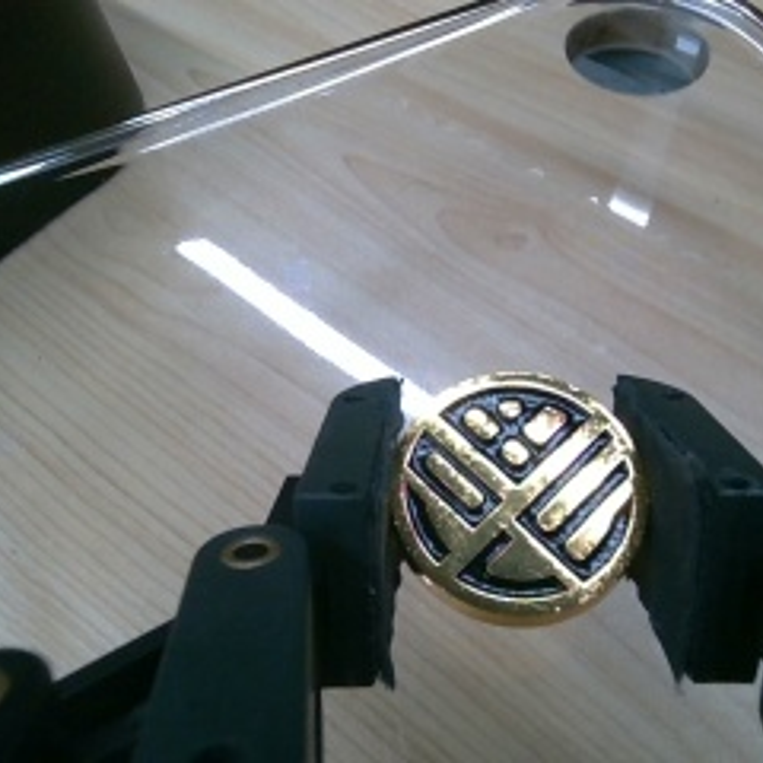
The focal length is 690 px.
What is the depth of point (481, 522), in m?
0.07
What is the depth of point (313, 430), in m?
0.17
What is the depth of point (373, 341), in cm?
18.6
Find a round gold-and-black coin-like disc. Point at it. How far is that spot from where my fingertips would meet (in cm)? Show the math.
Where the fingertips would meet: pixel (501, 421), depth ≈ 11.2 cm
Round gold-and-black coin-like disc: pixel (516, 484), depth ≈ 7.6 cm
Ahead = object depth − fingertip depth = 7.6 − 11.2 = -3.6 cm
Right of the fingertips ≈ -0.1 cm
Down from the fingertips ≈ 0.5 cm
Straight-line distance = √(ahead² + right² + down²) = √((-3.6)² + (-0.1)² + 0.5²) = 3.6 cm
